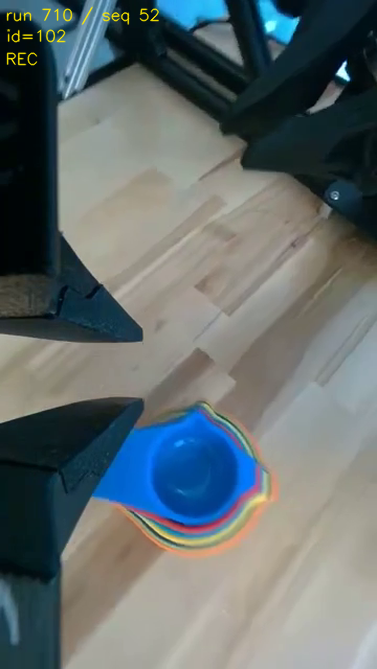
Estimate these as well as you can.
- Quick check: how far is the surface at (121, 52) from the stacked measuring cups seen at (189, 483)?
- About 510 mm.
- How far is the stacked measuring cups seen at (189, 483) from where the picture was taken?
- About 196 mm.
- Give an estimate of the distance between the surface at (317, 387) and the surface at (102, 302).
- About 252 mm.
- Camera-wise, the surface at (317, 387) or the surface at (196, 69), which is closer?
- The surface at (317, 387).
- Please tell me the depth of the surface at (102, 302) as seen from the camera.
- About 75 mm.
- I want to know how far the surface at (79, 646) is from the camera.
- About 212 mm.
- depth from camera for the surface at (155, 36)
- About 394 mm.
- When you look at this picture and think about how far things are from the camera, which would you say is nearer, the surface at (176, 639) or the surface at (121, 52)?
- The surface at (176, 639).
